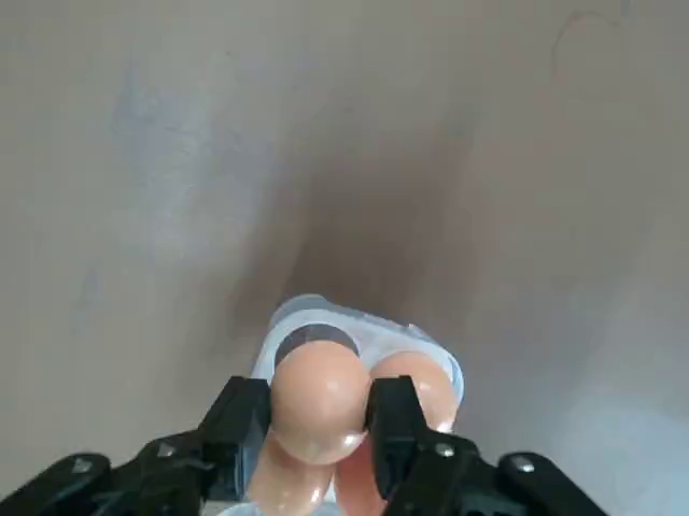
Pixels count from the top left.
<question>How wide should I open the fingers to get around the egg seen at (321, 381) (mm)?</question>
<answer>30 mm.</answer>
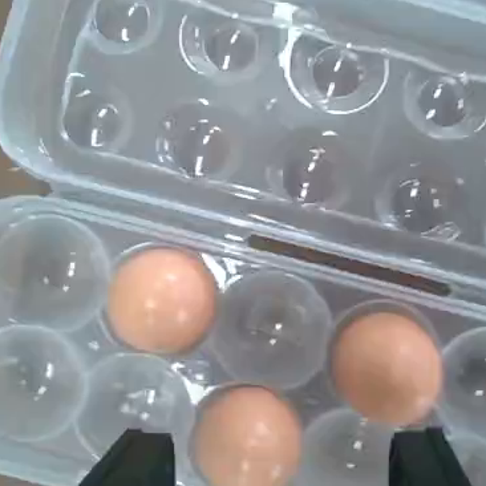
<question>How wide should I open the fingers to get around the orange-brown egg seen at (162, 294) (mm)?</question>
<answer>40 mm.</answer>
